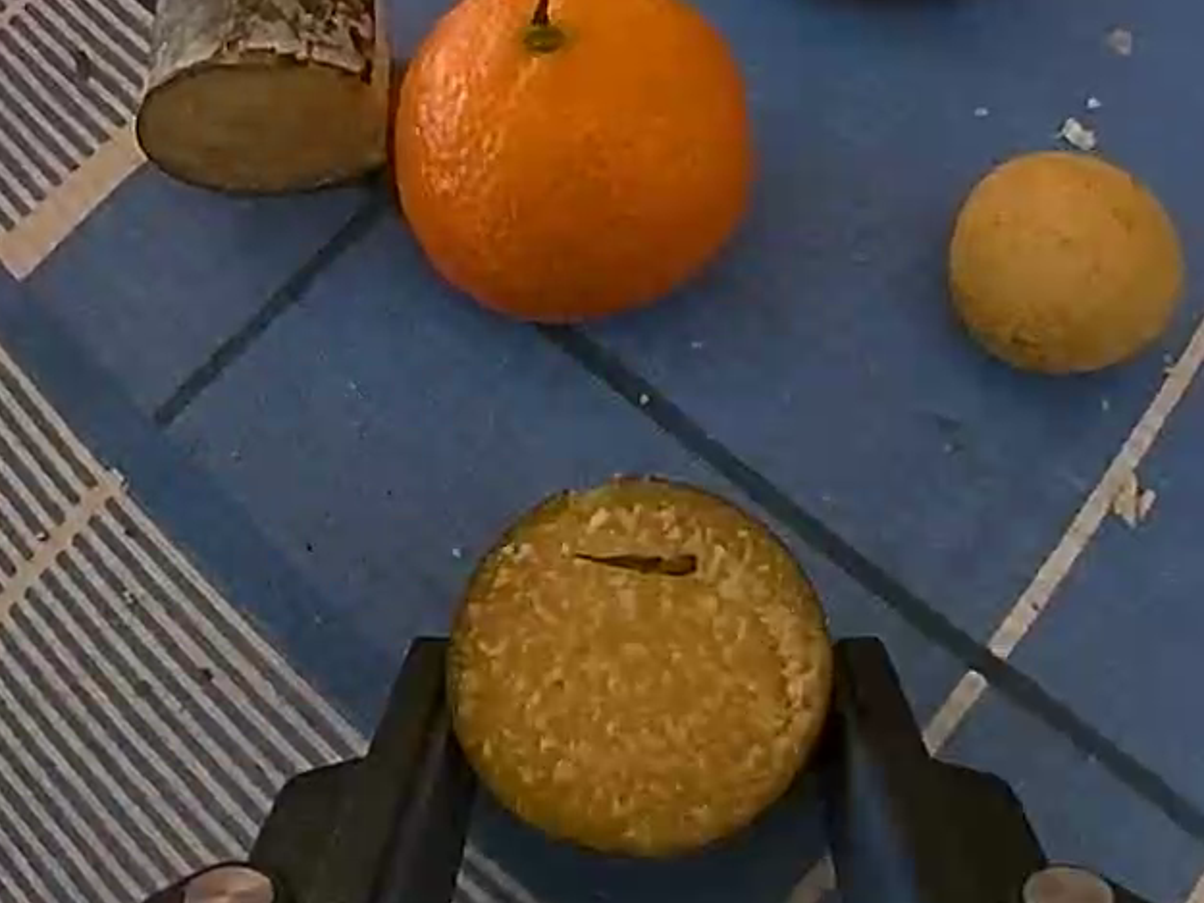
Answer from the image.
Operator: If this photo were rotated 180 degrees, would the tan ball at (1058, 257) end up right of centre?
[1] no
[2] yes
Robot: 1
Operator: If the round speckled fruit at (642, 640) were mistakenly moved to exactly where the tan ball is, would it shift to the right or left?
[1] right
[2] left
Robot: 1
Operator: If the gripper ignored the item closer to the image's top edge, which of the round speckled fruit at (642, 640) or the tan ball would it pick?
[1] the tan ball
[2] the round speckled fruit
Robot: 2
